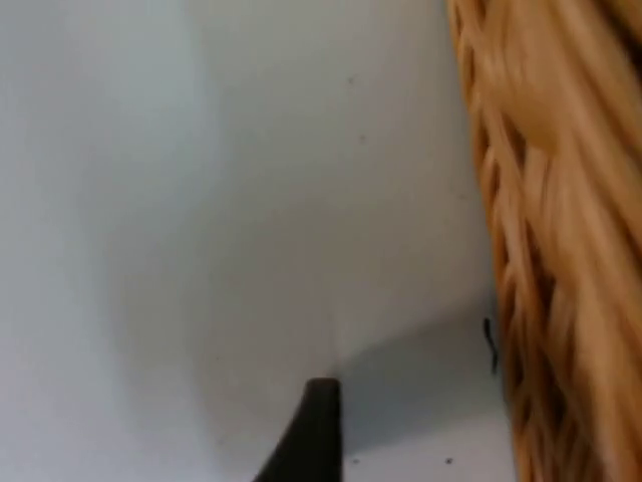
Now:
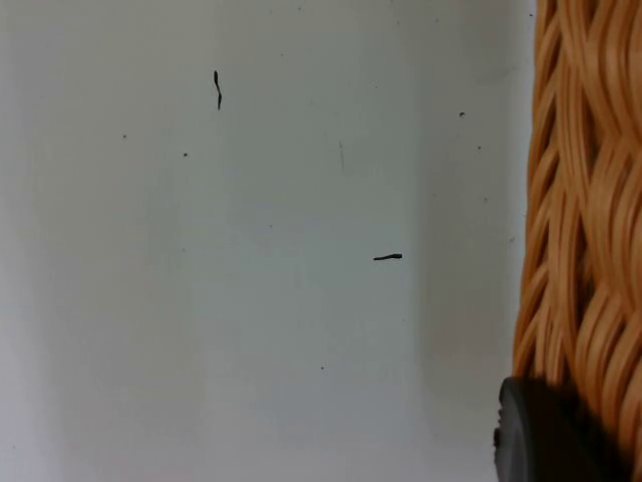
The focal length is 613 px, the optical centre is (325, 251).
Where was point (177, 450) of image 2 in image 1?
out of view
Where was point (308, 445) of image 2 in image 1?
out of view
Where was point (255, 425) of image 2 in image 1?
out of view
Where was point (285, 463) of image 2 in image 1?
out of view
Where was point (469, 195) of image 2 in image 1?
out of view
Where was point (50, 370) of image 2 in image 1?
out of view
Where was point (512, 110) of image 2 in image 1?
out of view
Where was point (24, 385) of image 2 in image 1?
out of view
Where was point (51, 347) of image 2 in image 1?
out of view
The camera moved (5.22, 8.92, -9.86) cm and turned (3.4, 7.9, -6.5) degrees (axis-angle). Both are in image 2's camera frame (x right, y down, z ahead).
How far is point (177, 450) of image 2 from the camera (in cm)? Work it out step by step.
In image 1: out of view, so can't triangulate
Depth ≈ 24.8 cm
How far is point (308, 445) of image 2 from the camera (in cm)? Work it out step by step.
In image 1: out of view, so can't triangulate
Depth ≈ 27.0 cm
